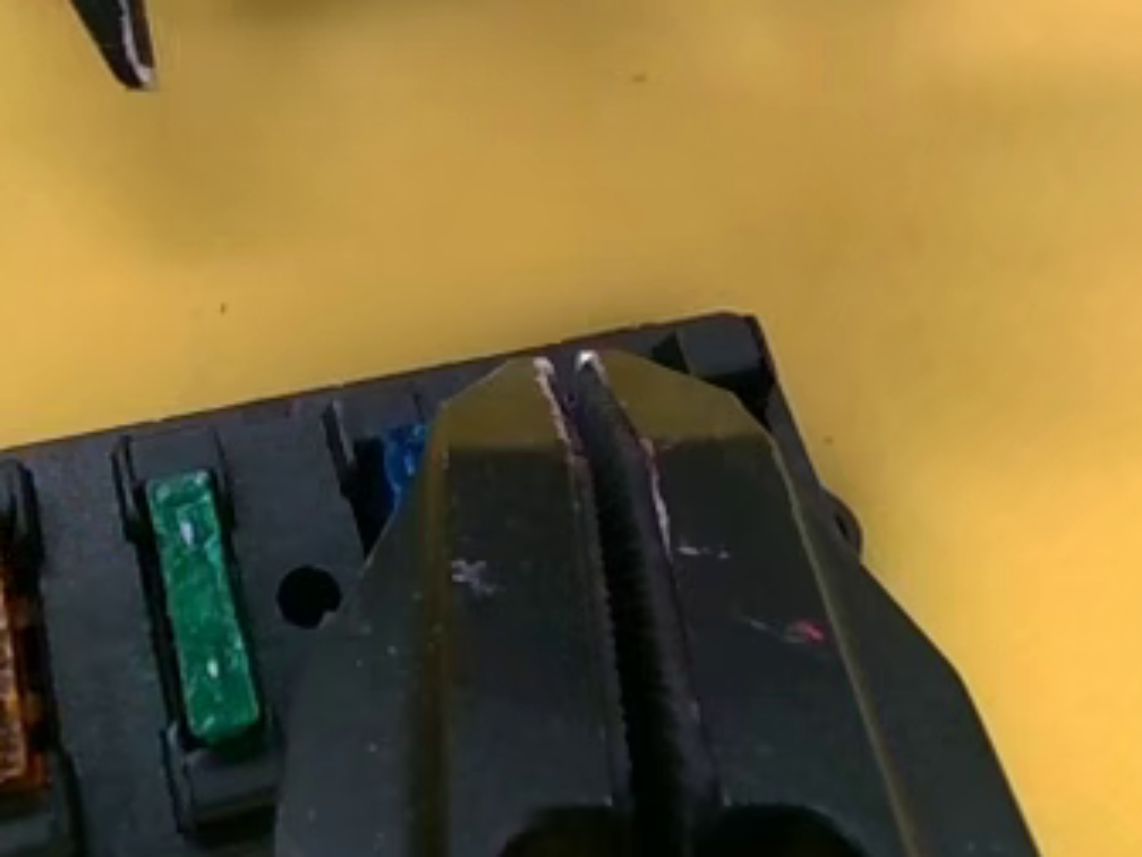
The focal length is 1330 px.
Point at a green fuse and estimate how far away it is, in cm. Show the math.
Position in the image: (222, 698)
Opposite edges: (176, 478), (228, 739)
Size in the image = sqrt((228 - 176)**2 + (739 - 478)**2) = 266 px
Real size ~ 2.1 cm
Depth = focal length * real size / size in the image = 1330 * 2.1 / 266 = 10.5 cm
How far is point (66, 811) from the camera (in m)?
0.10
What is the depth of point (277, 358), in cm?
13.9
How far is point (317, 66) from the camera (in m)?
0.15
